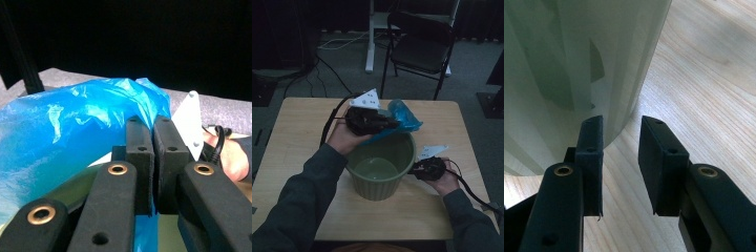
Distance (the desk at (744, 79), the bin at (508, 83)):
19.0 cm
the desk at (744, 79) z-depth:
20.4 cm
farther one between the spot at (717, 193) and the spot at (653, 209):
the spot at (653, 209)
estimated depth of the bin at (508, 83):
7.5 cm
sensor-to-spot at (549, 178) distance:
6.5 cm
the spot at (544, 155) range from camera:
11.1 cm
